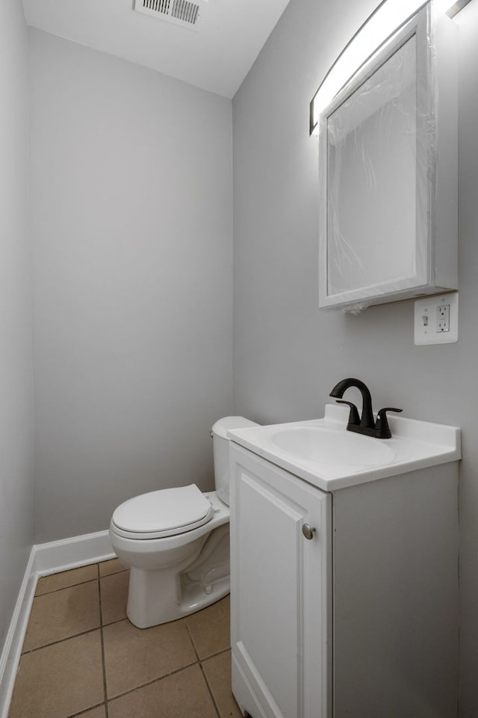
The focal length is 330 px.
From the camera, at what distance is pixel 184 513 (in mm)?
1433

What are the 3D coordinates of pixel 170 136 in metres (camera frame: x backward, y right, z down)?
(-1.96, -0.40, -1.31)

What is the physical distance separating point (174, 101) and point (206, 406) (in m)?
1.83

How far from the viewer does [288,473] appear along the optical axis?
79 centimetres

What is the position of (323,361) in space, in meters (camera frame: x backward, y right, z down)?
(-1.35, 0.34, 0.01)

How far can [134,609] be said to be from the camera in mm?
1384

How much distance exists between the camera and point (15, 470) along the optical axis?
4.35 ft

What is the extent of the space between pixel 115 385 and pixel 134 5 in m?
1.83

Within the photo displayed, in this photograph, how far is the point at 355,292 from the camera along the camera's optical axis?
1052 millimetres

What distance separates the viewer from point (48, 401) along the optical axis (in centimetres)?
172

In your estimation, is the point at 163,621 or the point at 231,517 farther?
the point at 163,621

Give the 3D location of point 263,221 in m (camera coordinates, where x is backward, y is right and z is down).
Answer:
(-1.78, 0.13, -0.74)

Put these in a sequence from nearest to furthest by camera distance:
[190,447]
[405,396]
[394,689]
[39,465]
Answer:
[394,689]
[405,396]
[39,465]
[190,447]

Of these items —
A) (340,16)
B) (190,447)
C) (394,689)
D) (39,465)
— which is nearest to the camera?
(394,689)

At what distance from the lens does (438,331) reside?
2.95ft

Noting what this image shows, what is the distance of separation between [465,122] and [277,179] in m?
0.93

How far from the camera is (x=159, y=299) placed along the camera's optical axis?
1955 millimetres

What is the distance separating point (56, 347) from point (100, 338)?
0.72ft

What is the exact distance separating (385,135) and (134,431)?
175 centimetres

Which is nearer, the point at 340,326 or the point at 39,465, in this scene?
the point at 340,326

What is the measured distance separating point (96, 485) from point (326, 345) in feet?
4.76

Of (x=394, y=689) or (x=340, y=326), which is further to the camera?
(x=340, y=326)

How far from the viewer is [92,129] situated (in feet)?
5.86
